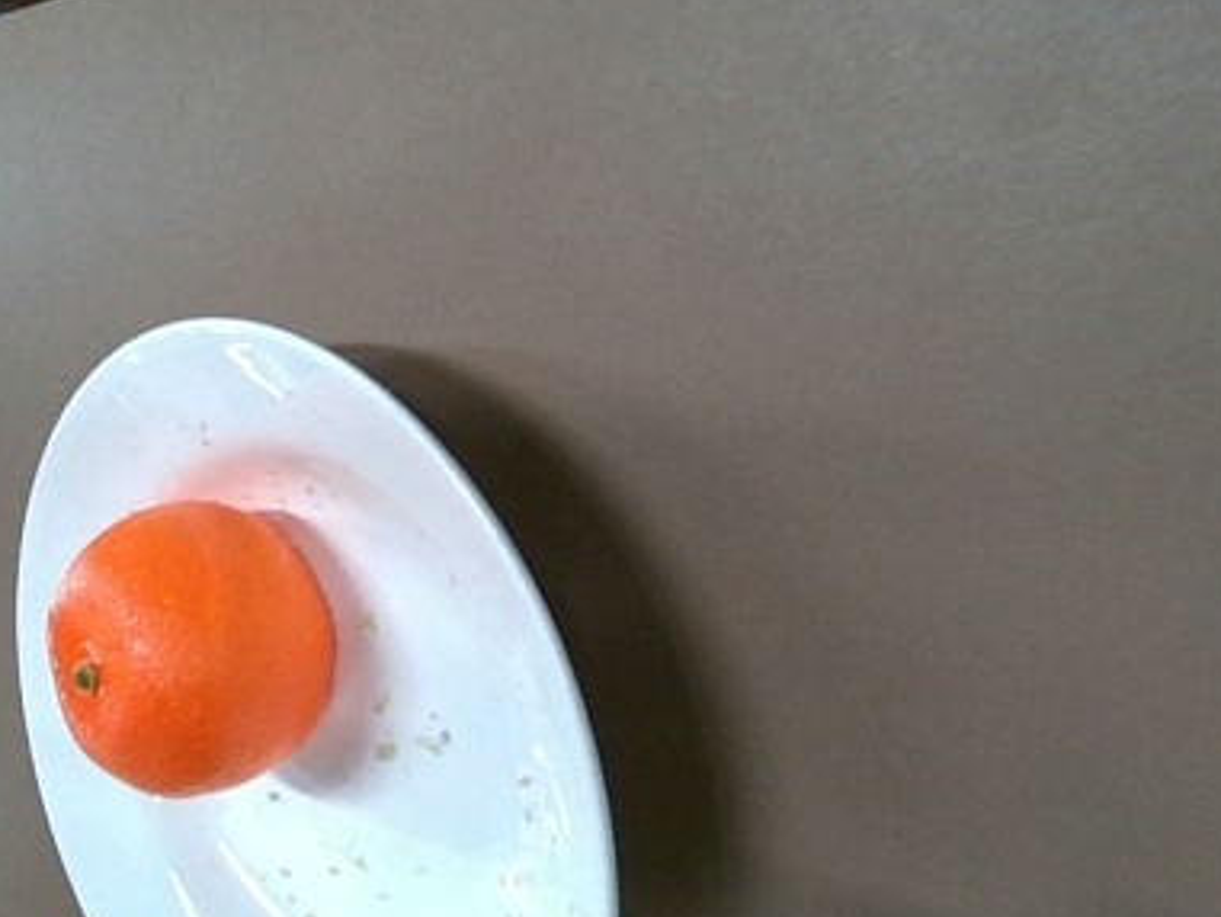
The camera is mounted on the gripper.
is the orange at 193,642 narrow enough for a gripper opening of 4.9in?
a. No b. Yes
b

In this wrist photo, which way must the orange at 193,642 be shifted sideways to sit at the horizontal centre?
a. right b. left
a

